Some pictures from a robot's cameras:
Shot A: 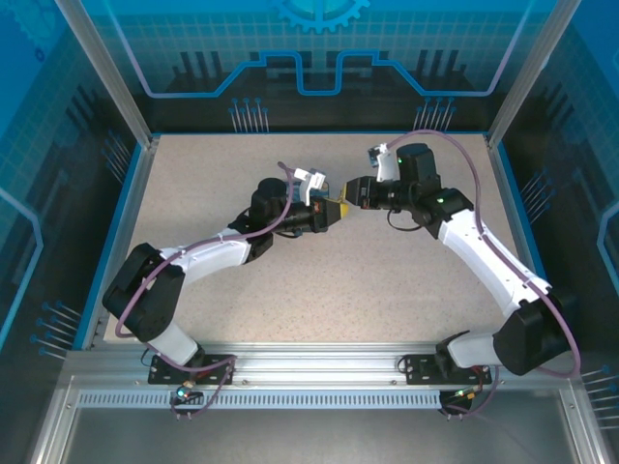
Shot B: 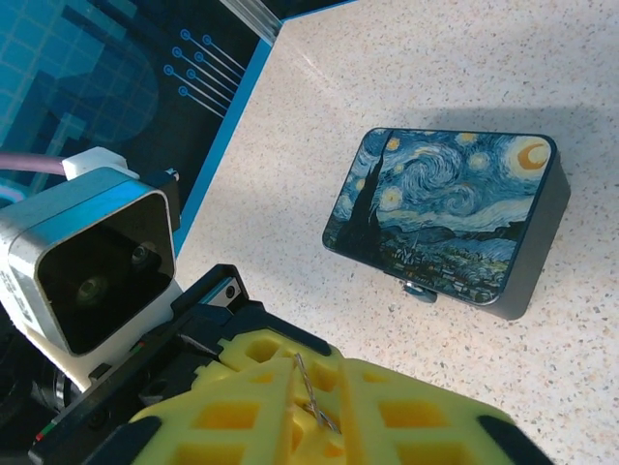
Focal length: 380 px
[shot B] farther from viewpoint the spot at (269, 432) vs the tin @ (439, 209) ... the tin @ (439, 209)
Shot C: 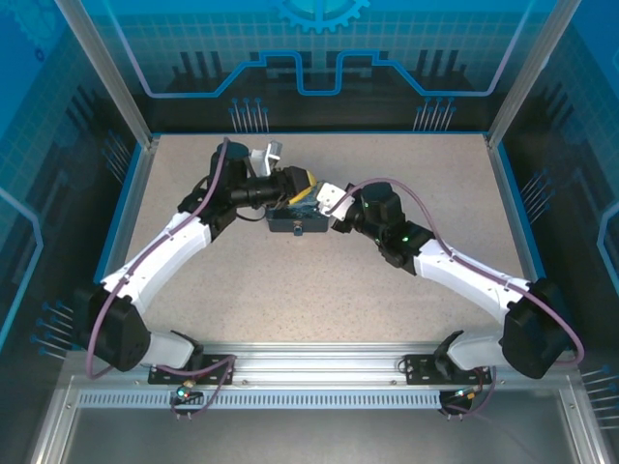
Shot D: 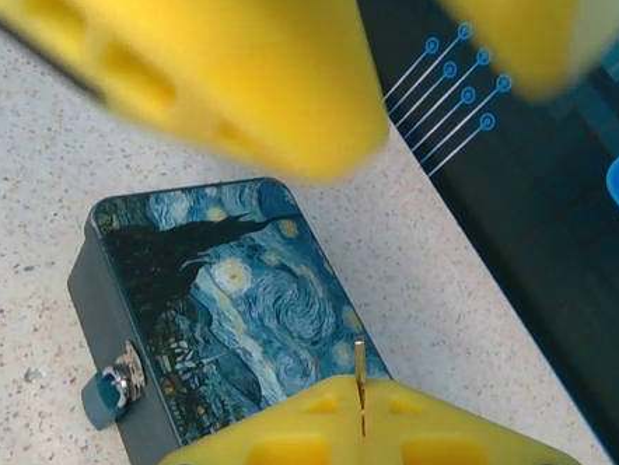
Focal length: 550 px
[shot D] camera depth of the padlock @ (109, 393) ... 11.4 inches
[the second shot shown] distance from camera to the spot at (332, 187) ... 19.4 inches
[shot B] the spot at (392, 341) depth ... 14.5 inches
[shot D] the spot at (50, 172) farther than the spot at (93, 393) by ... 3.0 inches
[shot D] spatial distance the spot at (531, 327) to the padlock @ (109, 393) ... 16.9 inches
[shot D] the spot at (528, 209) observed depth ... 21.4 inches
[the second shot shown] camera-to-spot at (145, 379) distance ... 5.1 inches
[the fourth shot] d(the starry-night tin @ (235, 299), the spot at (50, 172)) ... 6.6 inches
